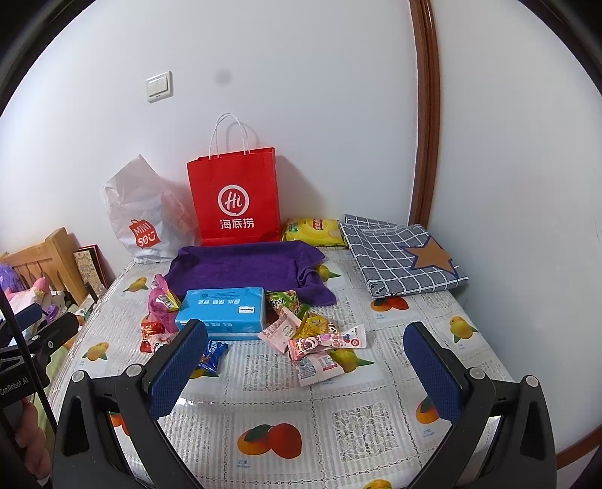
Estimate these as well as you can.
When the surface at (267, 168) and the yellow packet located at (314, 324) are compared by distance to the camera, the closer is the yellow packet located at (314, 324).
The straight-line distance between the surface at (218, 365) and the yellow packet located at (314, 324) is 17.4 centimetres.
Along the camera's viewing axis, the green packet located at (286, 301) is 40.2 centimetres out.
The surface at (312, 91) is at a depth of 52.4 centimetres.
